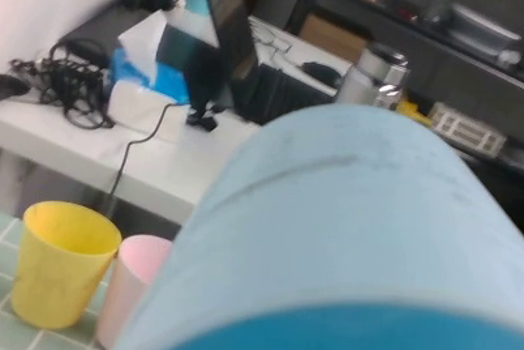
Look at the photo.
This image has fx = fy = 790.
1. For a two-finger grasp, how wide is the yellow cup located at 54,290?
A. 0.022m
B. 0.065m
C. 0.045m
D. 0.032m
B.
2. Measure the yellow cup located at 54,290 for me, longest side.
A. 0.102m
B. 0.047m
A.
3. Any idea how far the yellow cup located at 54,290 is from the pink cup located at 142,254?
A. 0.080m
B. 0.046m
A.
